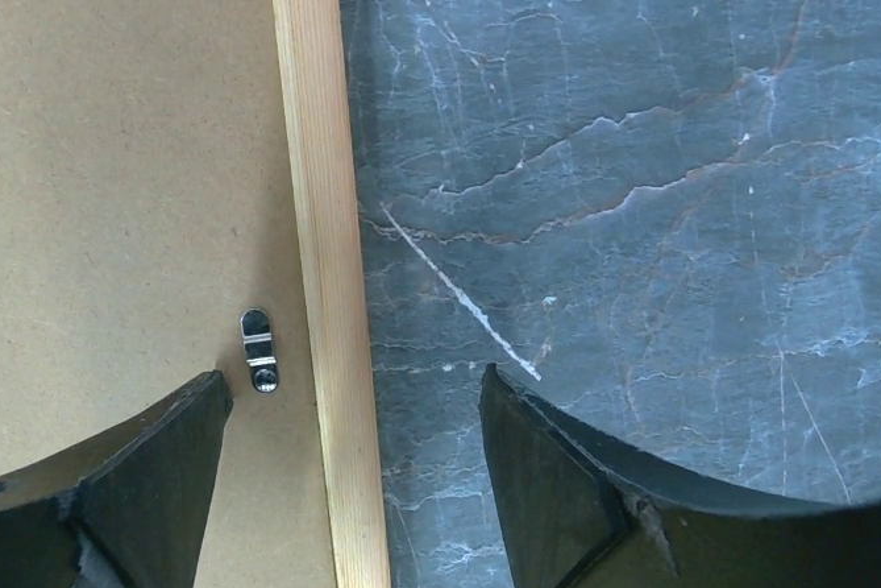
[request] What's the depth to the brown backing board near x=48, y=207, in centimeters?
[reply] ~15.1 cm
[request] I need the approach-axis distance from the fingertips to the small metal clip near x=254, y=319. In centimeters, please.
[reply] ~1.9 cm
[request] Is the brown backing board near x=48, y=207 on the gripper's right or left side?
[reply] left
